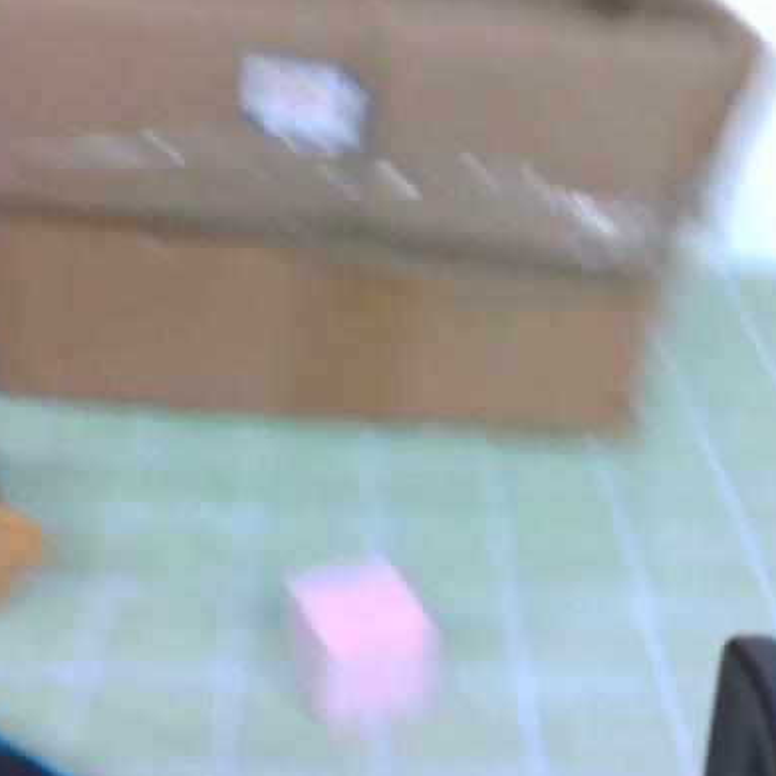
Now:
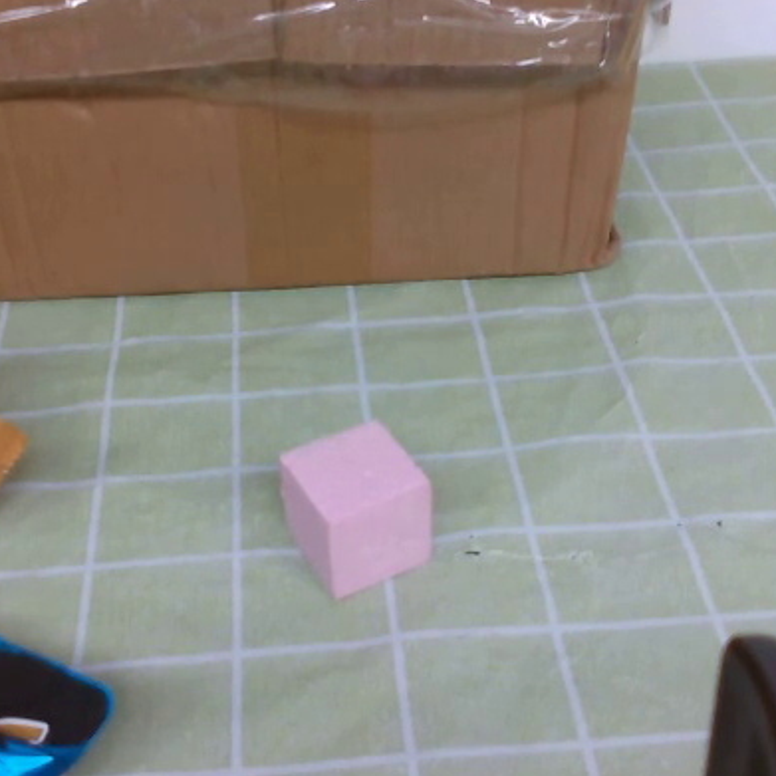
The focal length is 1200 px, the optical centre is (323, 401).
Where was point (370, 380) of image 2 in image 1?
[381, 513]
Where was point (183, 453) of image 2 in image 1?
[190, 566]
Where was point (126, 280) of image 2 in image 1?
[154, 393]
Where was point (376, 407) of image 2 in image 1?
[384, 541]
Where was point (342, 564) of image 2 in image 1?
[335, 693]
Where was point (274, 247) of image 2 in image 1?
[300, 377]
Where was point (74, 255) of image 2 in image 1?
[108, 363]
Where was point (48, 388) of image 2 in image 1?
[67, 488]
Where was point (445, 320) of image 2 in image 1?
[457, 465]
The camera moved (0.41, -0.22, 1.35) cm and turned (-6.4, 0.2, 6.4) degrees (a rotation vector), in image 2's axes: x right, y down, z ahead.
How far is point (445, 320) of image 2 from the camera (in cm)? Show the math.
Same point in image 1: (457, 465)
Lens distortion: small
With the camera's turn undone = (457, 465) rotated by (6.4, -0.2, -6.4) degrees = (452, 316)
Disparity in x = 452 - 445 = 7 px, too small to triangulate
Estimated depth: about 49.8 cm
